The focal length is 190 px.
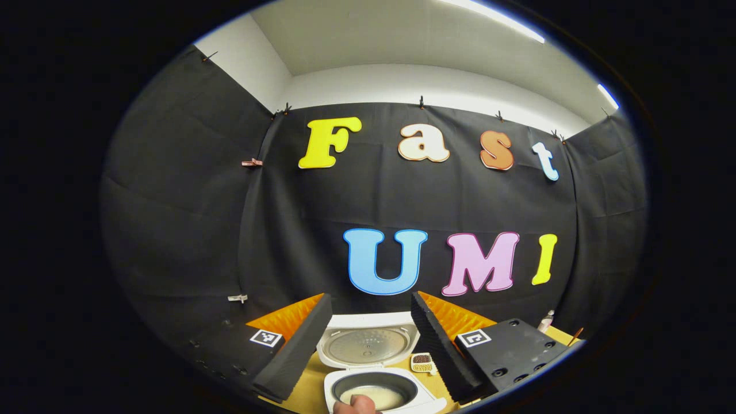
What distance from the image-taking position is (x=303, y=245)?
0.768m

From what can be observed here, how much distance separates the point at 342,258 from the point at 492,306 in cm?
75.0

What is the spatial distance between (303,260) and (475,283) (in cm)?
76.1

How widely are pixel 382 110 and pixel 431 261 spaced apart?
910mm

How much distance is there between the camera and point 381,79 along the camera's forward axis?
969mm

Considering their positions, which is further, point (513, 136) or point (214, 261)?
point (513, 136)

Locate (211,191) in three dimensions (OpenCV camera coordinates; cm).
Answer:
(-67.7, -9.2, 58.2)

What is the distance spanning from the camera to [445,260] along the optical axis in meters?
0.685

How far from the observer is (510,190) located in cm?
69.2

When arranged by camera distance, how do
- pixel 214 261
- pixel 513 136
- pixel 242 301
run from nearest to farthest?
pixel 214 261, pixel 242 301, pixel 513 136

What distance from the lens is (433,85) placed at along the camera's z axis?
92.7 cm

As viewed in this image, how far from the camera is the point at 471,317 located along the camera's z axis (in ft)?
0.276

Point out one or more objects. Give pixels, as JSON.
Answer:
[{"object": "open rice cooker", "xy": [374, 379]}, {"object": "divided dish", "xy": [421, 361]}]

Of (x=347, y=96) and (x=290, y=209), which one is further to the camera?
(x=347, y=96)

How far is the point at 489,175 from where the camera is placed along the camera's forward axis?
0.723m

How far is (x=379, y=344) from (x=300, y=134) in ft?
3.572

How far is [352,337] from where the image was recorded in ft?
1.018

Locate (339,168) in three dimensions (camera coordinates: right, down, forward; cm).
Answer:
(-13.1, -21.8, 82.2)
